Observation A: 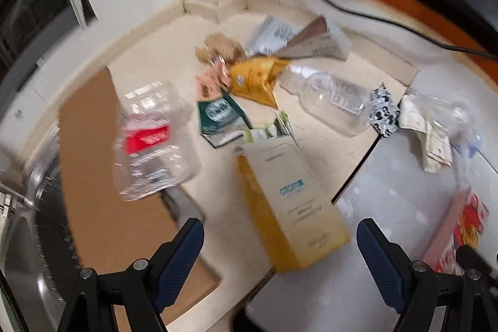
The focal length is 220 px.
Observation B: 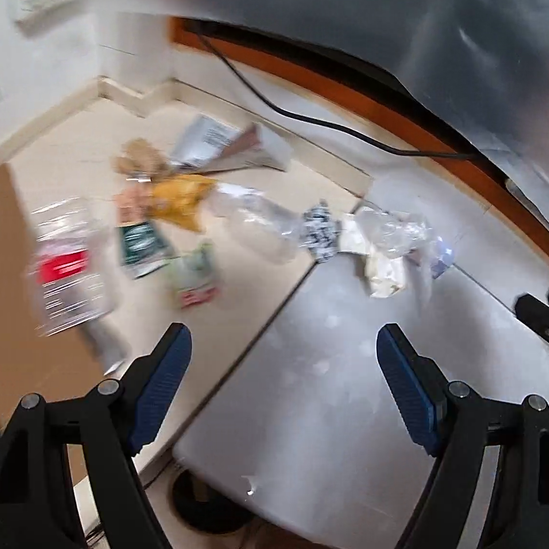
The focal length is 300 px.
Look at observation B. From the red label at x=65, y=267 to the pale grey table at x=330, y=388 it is 29.4 cm.
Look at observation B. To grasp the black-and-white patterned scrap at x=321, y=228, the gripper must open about 5.1 cm.
